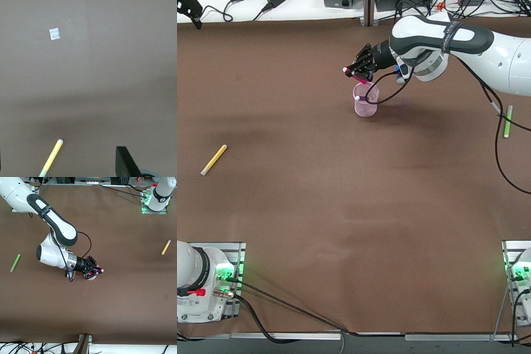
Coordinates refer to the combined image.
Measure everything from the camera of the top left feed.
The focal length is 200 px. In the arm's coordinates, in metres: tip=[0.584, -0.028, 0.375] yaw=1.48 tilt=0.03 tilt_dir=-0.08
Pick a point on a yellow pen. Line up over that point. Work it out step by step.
Yellow pen: at (51, 159)
Where the gripper would land: (67, 82)
Error right in the image: about -0.050 m
Error up in the image: about -0.218 m
Image right, in the arm's axes = (cos(yaw), sin(yaw)) = (cos(1.48), sin(1.48)) = (0.091, 0.996)
Image up, in the arm's axes = (-sin(yaw), cos(yaw)) = (-0.996, 0.091)
Move = error right * image right + error up * image up = -0.050 * (0.091, 0.996) + (-0.218) * (-0.996, 0.091) = (0.213, -0.070) m
Target = tip + move = (0.584, -0.028) + (0.213, -0.070) = (0.797, -0.098) m
Length of the move = sqrt(0.213^2 + (-0.070)^2) = 0.224 m
Lined up before moving (within 0.02 m)? 0.224 >= 0.02, so no
